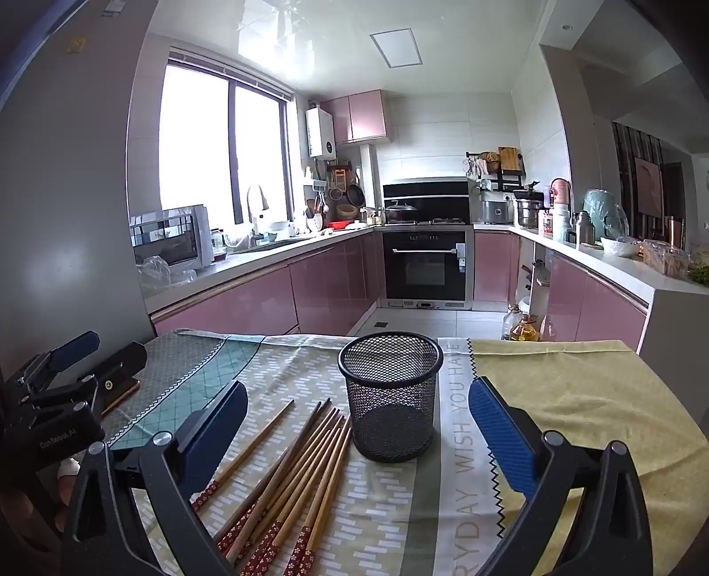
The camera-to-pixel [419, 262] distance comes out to 2.38 meters.
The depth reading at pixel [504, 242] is 2.05 meters.
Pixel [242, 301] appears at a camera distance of 0.95 meters.
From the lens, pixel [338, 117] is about 2.37 meters away.
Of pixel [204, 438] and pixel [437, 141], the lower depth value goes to pixel [204, 438].
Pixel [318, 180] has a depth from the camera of 2.34 meters.
